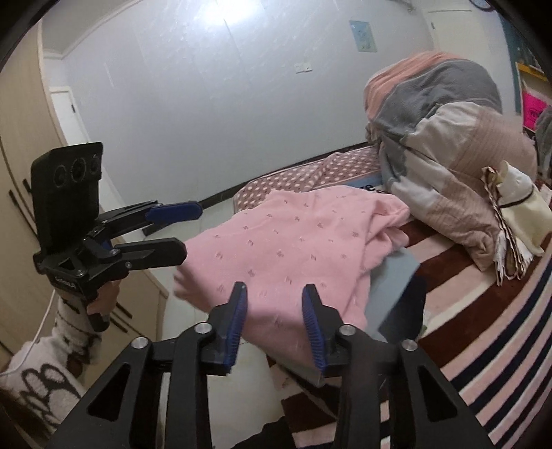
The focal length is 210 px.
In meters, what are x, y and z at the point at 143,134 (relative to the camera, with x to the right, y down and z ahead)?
(-1.133, -0.894, 1.493)

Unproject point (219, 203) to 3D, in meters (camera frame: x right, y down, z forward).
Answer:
(-0.505, -0.313, 2.053)

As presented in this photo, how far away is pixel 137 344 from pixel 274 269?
0.102m

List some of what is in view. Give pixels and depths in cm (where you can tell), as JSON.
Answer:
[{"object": "pink garment", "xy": [293, 242], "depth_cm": 17.3}, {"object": "striped blanket", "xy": [483, 345]}, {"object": "cream stuffed toy", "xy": [521, 218]}]

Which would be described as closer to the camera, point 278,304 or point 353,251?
point 278,304

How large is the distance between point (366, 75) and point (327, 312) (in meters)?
2.523

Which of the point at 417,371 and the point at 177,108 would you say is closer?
the point at 417,371

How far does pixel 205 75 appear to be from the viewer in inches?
53.85

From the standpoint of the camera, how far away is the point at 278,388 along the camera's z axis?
1.035ft

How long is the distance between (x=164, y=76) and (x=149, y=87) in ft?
0.503

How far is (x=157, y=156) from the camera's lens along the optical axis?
1646mm

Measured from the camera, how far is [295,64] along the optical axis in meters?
1.505

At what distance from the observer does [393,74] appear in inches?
18.18

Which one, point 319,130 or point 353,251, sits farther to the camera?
point 319,130

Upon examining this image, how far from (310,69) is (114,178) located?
2167 mm

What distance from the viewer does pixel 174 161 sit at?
1715 millimetres

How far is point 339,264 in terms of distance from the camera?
153 millimetres

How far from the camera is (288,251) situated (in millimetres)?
162
